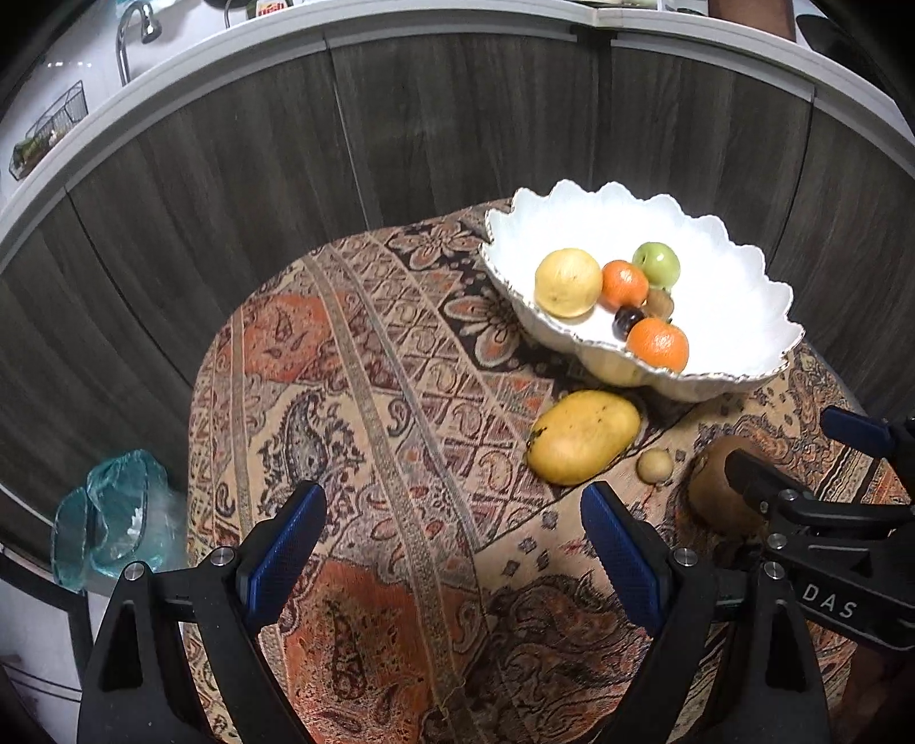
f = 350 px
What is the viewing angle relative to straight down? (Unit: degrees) 41
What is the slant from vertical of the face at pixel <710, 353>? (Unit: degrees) 79
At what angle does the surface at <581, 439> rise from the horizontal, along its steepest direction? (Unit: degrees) 15
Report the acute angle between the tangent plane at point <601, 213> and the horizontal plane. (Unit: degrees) 48
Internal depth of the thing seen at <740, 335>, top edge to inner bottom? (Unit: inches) 2.4
